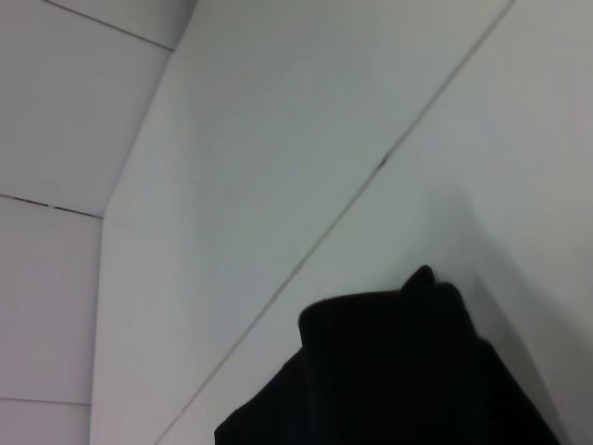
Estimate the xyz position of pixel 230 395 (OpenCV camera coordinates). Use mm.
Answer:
(-60, 143, 472)

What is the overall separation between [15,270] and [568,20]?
0.956 meters

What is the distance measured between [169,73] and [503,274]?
77.6 centimetres

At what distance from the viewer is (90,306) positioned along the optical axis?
3.303 feet

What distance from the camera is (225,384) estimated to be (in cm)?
48.6

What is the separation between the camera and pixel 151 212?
83.4 cm

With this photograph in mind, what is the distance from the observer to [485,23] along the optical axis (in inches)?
11.81

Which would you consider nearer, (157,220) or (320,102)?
(320,102)

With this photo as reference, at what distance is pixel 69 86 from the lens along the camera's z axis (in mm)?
923

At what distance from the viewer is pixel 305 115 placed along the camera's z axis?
462 millimetres

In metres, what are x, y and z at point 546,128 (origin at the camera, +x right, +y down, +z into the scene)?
(0.108, -0.043, 0.251)

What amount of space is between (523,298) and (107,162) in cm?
93.5

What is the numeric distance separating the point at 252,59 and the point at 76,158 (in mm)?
558

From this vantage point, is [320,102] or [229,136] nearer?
[320,102]

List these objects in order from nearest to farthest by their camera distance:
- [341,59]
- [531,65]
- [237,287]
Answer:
[531,65] < [341,59] < [237,287]

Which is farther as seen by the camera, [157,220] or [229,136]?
[157,220]

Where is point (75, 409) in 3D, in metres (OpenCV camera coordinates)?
(-0.352, 0.287, 0.882)

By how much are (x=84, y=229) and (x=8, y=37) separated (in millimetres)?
386

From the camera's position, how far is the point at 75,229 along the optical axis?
108.7 centimetres

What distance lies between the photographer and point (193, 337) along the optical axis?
1.890 ft

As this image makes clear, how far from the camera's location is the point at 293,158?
0.465 metres

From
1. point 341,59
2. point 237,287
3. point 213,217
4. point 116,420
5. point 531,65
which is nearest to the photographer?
point 531,65

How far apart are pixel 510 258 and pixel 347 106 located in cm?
19.3
